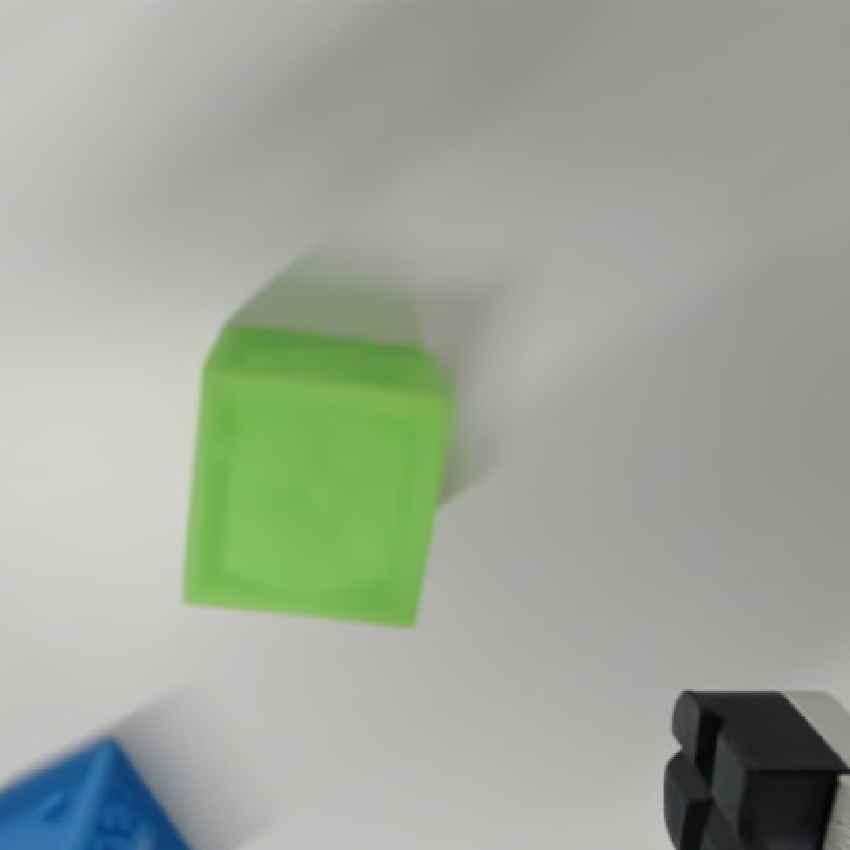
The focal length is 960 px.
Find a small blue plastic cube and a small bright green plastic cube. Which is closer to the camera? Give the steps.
Small blue plastic cube: pixel (74, 837), depth ≈ 24.5 cm
Small bright green plastic cube: pixel (322, 430), depth ≈ 20.1 cm
Comparison: 20.1 < 24.5
Closer to the camera: small bright green plastic cube
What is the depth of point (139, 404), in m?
0.254
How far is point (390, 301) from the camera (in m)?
0.246
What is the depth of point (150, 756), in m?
0.285
